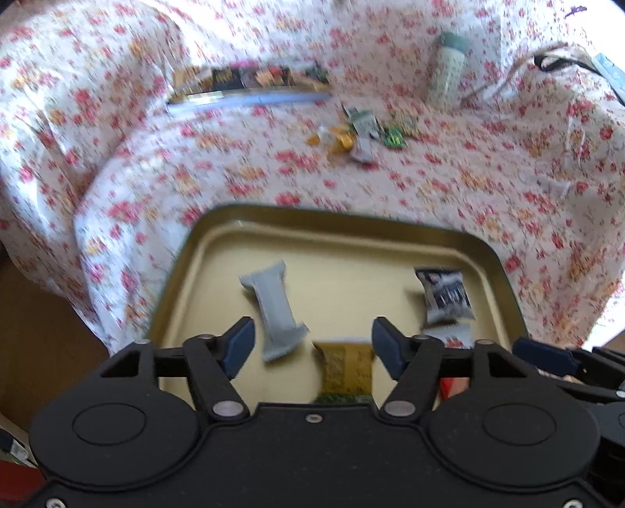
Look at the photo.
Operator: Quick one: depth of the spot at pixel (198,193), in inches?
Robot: around 11.7 inches
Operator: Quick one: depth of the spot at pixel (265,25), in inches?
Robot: around 18.6 inches
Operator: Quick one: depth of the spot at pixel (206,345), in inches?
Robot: around 3.6 inches
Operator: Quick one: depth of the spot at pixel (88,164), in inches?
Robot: around 13.0 inches
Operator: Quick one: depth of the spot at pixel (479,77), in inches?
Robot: around 19.3 inches
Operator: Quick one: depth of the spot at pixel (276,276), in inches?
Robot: around 9.3 inches
